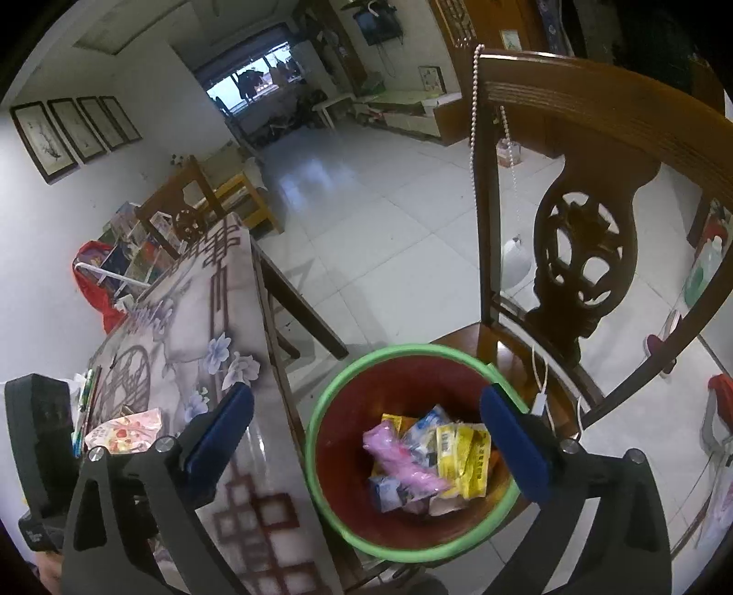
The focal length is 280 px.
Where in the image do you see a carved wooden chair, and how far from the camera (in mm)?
(582, 256), 282 mm

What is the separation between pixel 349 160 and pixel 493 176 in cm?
254.8

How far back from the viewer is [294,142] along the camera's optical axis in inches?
157.69

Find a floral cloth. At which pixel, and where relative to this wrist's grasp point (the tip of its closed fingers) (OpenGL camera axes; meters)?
[183, 330], offset (-0.331, -0.003, -0.302)

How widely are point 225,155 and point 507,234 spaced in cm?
314.3

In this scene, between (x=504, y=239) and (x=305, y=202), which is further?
(x=305, y=202)

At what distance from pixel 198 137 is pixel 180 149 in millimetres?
280

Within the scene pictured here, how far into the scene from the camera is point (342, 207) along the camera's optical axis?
6.533 feet

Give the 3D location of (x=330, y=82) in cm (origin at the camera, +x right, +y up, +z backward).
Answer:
(-59.8, 376.4, -354.8)

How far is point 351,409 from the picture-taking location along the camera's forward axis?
1.188 feet

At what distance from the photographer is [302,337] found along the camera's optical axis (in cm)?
136.0

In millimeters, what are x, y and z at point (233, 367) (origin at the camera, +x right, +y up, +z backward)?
(-167, -75, -321)

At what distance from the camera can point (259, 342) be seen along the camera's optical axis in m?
0.366

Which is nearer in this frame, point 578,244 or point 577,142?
point 577,142

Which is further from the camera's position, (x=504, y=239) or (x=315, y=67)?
(x=315, y=67)

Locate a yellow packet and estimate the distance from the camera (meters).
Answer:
[463, 453], 0.344 meters

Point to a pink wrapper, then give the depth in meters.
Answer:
[399,458], 0.340 meters

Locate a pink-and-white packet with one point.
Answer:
[124, 430]

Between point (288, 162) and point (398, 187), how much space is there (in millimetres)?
2240

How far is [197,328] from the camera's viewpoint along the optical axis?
0.412 metres

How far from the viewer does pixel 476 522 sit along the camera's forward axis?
198 millimetres

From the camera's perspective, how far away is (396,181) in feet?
6.351
